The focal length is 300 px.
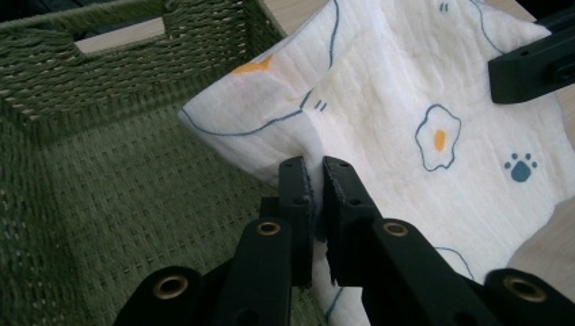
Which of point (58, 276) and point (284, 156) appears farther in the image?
point (58, 276)

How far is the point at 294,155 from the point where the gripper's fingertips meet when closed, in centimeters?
1.9

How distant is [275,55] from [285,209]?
5.5 cm

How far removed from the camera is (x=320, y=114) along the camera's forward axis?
0.355 feet

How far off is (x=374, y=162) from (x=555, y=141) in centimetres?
10.3

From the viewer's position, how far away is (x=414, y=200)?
0.390ft

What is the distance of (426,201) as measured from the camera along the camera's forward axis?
121 mm

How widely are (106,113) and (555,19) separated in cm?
38.4

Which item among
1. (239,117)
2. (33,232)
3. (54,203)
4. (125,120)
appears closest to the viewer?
(239,117)

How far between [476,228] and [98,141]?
1.155 ft

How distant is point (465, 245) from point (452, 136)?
47 mm

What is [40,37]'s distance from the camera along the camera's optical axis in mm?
250

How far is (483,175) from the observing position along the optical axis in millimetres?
133

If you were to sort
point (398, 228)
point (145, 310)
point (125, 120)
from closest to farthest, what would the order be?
point (145, 310) → point (398, 228) → point (125, 120)

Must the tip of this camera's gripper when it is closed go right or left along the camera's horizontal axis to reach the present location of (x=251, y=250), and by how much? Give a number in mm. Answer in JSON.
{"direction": "left", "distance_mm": 17}

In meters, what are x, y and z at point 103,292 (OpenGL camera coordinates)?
(-0.168, -0.118, -0.267)

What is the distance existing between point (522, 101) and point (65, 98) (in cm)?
38.7

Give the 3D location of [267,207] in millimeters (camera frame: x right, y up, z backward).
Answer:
(-6, -13, -87)

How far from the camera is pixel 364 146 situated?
0.115 m

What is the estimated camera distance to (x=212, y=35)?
32.9 cm

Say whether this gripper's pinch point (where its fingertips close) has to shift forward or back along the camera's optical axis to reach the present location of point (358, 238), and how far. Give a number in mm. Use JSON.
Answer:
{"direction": "back", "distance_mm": 37}

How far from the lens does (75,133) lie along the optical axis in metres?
0.320

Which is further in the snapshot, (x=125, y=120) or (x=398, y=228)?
(x=125, y=120)

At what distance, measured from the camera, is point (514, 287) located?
0.054m

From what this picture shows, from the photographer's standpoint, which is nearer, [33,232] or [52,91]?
[33,232]

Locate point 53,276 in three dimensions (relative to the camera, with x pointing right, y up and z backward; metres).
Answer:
(-0.191, -0.092, -0.238)

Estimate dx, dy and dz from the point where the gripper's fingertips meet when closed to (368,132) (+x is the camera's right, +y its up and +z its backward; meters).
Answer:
(0.022, 0.020, -0.003)
